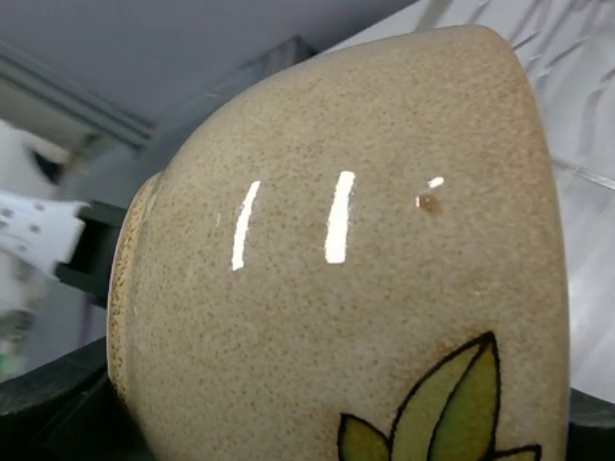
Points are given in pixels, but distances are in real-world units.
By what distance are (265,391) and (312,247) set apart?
1.9 cm

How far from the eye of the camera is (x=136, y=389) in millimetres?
79

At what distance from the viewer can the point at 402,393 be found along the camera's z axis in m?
0.059

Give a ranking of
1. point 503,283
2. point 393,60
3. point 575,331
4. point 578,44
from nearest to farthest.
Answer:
point 503,283 < point 393,60 < point 575,331 < point 578,44

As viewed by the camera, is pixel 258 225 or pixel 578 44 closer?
pixel 258 225

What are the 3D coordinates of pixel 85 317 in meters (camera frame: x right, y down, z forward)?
(-0.287, 0.113, 0.681)

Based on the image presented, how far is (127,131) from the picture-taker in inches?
29.17

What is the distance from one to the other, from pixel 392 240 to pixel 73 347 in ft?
2.307

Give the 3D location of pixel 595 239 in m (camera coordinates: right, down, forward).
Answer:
(0.166, 0.005, 0.297)

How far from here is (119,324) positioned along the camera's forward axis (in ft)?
0.264

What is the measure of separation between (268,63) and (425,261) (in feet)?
1.876

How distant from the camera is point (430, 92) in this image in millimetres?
67

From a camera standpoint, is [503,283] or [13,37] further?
[13,37]

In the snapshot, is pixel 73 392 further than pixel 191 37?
No

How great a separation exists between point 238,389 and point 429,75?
0.156ft

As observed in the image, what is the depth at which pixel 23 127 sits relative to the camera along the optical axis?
0.870 metres

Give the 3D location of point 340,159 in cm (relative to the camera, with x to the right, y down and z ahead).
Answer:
(0.4, -0.9, 6.8)

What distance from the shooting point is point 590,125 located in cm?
32.4

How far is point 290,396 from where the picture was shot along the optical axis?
2.49 inches

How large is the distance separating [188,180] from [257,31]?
54.6 centimetres

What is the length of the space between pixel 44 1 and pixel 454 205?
0.636 m

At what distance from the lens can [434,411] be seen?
0.058 metres

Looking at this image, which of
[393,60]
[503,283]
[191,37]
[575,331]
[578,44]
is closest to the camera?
[503,283]
